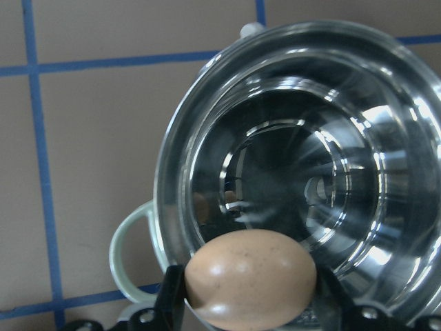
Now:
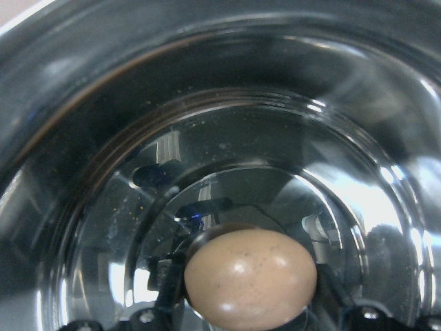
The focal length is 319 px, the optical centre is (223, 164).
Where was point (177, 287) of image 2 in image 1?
on the gripper
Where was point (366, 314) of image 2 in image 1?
on the gripper
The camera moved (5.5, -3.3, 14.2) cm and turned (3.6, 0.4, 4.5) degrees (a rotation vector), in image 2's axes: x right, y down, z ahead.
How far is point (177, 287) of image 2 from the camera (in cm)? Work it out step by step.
Same point in image 1: it moves with the camera, so can't triangulate
Depth by eye ~ 13.7 cm
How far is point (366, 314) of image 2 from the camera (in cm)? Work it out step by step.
Same point in image 1: it moves with the camera, so can't triangulate
Depth by eye ~ 10.8 cm
